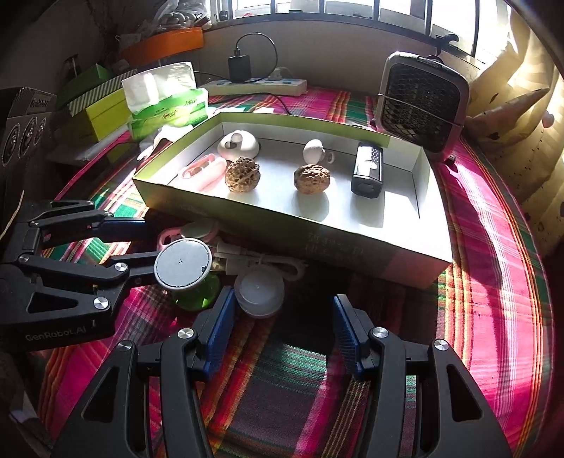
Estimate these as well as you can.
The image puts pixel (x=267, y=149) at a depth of 22.8 cm.
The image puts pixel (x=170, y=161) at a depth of 18.7 cm.
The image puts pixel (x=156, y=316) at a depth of 11.8 cm.
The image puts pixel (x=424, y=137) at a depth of 20.5 cm.
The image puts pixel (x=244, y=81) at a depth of 40.5 cm.
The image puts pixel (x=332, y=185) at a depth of 18.8 cm.
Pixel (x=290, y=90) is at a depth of 37.3 cm.
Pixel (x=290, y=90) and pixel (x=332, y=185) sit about 31.4 cm from each other.
